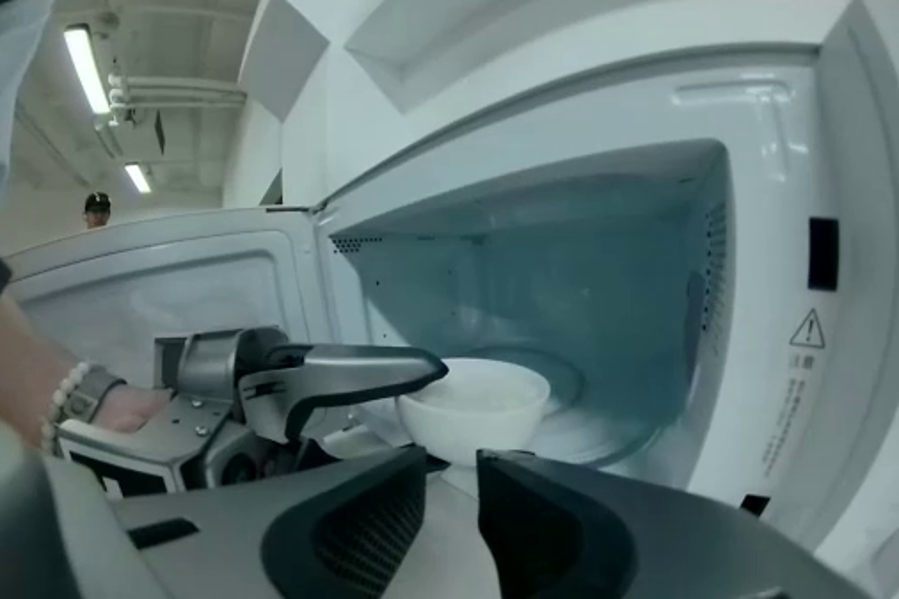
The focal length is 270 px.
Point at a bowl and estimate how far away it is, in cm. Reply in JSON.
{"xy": [503, 415], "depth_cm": 12.3}
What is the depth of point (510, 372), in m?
0.190
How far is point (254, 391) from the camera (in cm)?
11.3
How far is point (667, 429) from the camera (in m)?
0.162
